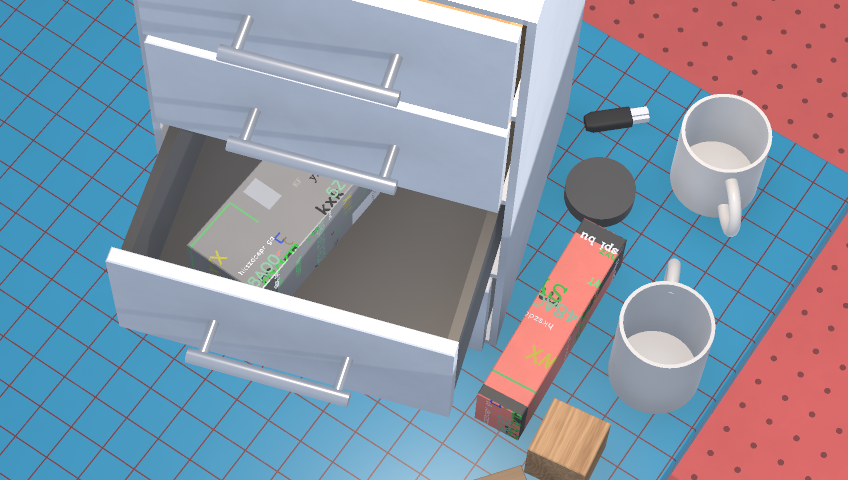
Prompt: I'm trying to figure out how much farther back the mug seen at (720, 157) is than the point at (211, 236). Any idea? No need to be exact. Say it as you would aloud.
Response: Twenty-six centimetres.

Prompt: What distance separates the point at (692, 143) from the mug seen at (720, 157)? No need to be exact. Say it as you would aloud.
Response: Three centimetres.

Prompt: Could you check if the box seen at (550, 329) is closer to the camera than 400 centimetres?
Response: Yes.

